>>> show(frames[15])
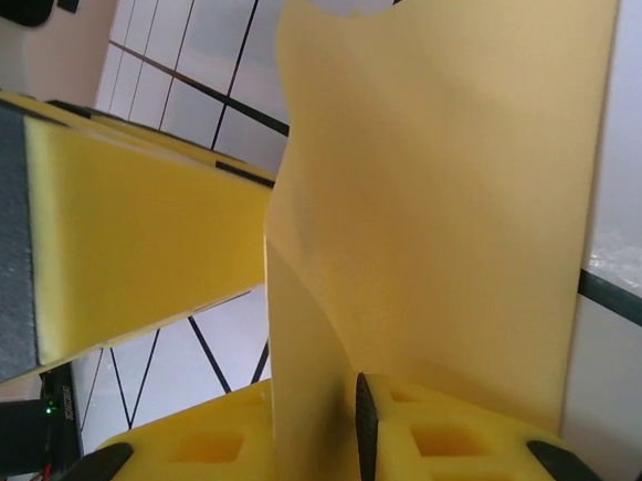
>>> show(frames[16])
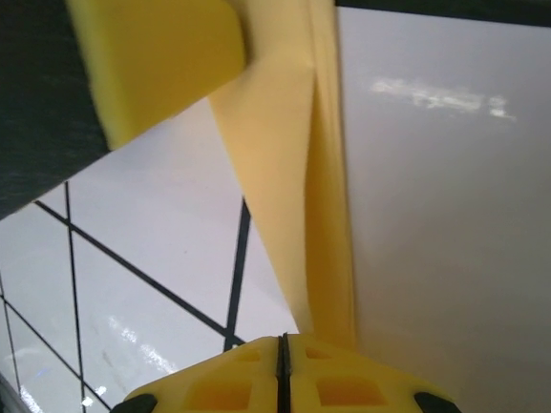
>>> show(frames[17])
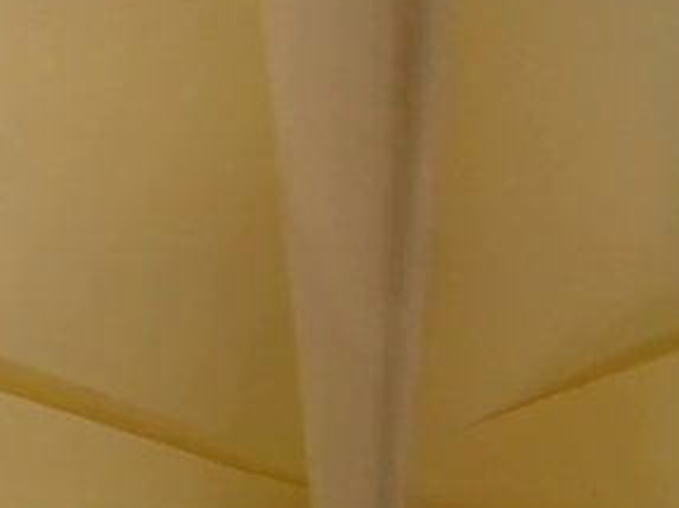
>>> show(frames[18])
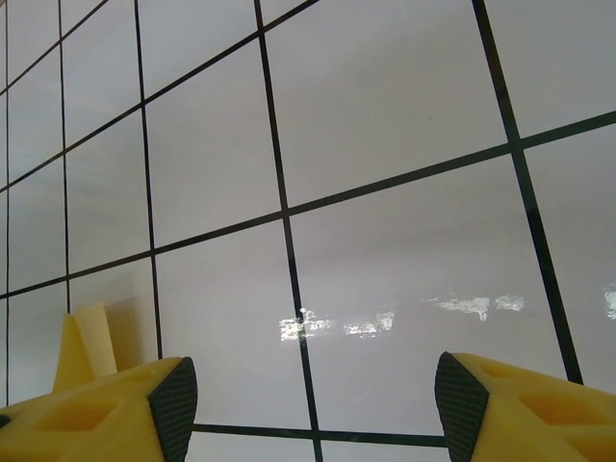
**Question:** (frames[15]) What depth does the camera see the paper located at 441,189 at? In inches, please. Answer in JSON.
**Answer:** {"result_in": 3.8}

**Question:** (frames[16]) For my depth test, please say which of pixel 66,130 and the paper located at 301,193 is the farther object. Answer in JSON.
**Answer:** {"result": "paper located at 301,193"}

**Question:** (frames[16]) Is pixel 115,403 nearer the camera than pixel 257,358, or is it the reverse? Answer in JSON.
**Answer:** {"result": "pixel 257,358"}

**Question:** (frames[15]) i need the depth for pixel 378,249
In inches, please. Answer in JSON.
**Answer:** {"result_in": 4.2}

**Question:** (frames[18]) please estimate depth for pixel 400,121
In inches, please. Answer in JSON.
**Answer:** {"result_in": 6.1}

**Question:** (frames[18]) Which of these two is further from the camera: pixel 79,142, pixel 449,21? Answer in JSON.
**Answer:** {"result": "pixel 79,142"}

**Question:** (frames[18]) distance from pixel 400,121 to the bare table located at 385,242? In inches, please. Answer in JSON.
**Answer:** {"result_in": 2.0}

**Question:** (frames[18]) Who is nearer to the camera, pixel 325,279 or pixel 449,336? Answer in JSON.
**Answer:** {"result": "pixel 449,336"}

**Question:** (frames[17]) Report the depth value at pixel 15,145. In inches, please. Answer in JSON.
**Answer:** {"result_in": 3.5}

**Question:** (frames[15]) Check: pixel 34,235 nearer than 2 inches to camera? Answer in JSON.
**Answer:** {"result": false}

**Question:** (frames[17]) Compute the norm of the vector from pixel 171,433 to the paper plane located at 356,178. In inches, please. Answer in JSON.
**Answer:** {"result_in": 1.2}

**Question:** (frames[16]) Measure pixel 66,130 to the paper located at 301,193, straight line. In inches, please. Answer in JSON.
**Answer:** {"result_in": 2.0}

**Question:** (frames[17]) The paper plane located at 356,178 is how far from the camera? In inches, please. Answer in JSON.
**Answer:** {"result_in": 3.5}

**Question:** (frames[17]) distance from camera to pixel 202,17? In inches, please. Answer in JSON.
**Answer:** {"result_in": 3.4}

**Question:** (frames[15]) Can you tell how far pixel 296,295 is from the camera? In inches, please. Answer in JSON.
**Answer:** {"result_in": 3.1}

